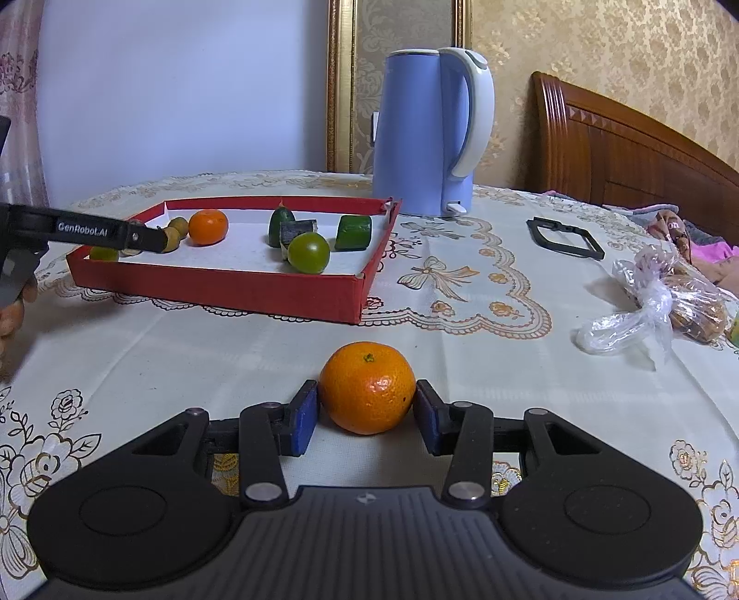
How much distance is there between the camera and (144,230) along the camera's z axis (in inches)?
8.21

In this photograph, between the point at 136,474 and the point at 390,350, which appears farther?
the point at 390,350

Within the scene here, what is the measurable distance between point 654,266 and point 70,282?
0.592 meters

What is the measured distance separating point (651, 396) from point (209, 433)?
24.2 centimetres

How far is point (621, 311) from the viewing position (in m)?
0.249

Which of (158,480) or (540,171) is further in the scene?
(540,171)

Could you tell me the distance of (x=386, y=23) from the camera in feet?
2.392

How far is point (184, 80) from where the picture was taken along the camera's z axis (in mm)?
830

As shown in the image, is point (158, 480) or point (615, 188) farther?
point (615, 188)

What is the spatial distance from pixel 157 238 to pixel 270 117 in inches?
35.60

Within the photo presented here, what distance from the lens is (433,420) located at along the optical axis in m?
0.102

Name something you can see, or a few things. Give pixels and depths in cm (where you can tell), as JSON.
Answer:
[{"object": "knotted plastic bag", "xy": [665, 300]}, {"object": "bench", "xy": [231, 369], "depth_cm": 18.6}, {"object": "loose orange", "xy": [367, 387], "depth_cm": 12.5}, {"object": "wooden headboard", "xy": [637, 139], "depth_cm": 85.2}]

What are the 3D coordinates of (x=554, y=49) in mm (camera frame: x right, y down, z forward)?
(628, -861, 778)

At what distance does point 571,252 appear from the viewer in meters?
0.353

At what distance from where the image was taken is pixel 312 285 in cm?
21.5

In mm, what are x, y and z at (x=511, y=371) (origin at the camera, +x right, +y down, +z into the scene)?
(85, 37, 189)

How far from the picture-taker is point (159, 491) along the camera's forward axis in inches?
1.96

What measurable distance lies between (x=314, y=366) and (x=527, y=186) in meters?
1.090
